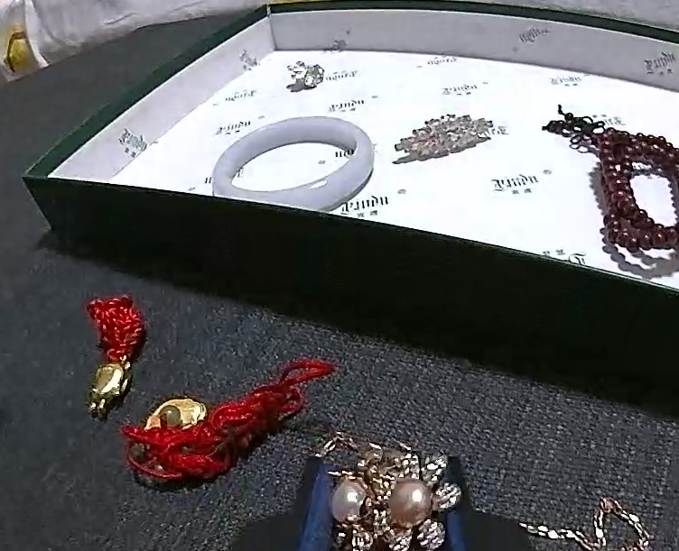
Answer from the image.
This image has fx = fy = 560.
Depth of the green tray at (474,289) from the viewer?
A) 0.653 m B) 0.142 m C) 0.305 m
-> B
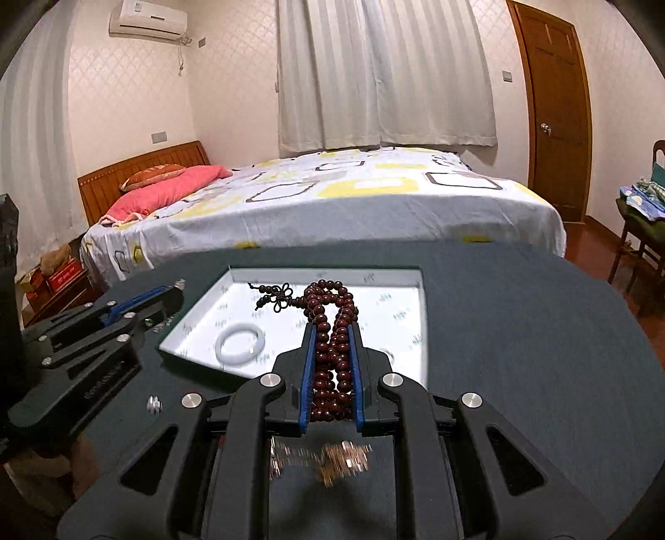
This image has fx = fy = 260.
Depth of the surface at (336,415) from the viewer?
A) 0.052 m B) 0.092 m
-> B
